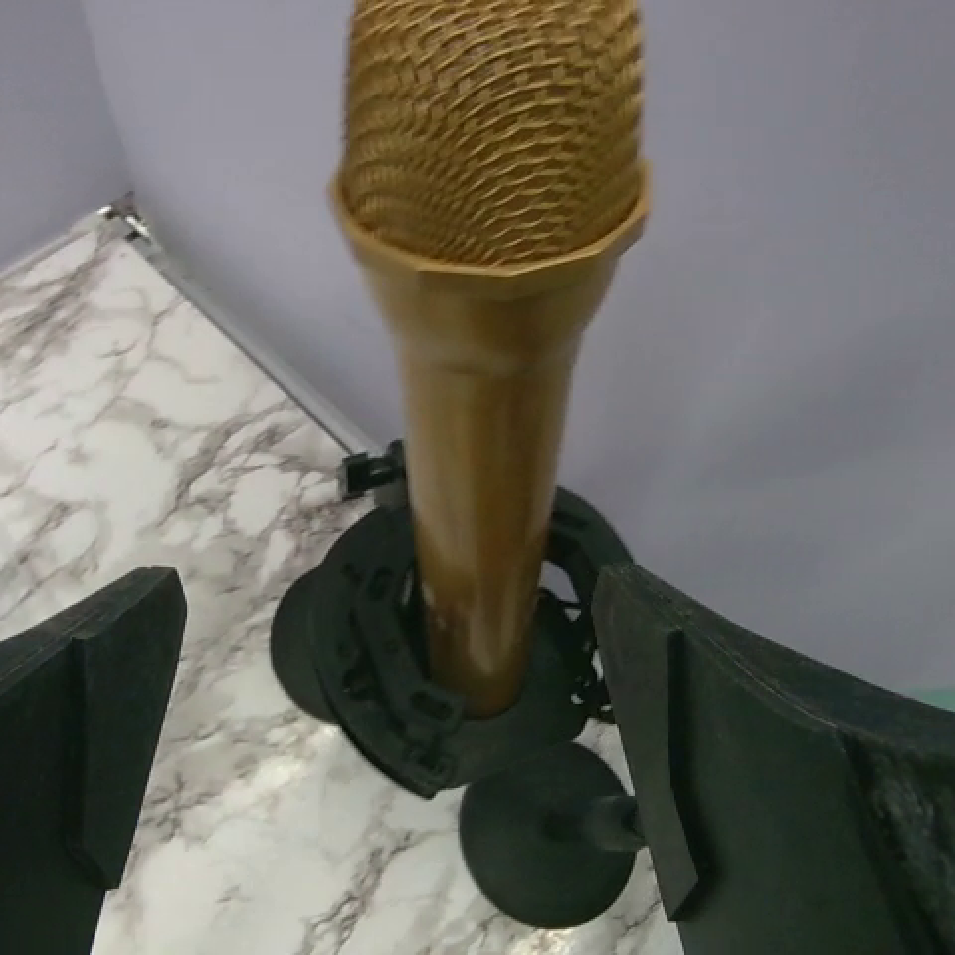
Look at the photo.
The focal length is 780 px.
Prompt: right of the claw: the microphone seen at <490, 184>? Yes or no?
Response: Yes.

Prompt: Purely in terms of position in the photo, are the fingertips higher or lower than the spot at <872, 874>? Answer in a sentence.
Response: In the photo, the fingertips appear higher than the spot at <872, 874>.

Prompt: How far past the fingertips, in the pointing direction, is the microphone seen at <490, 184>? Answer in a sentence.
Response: The along-axis distance from the fingertips to the microphone seen at <490, 184> works out to 0.6 inches.

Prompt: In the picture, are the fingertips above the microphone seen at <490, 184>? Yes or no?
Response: No.

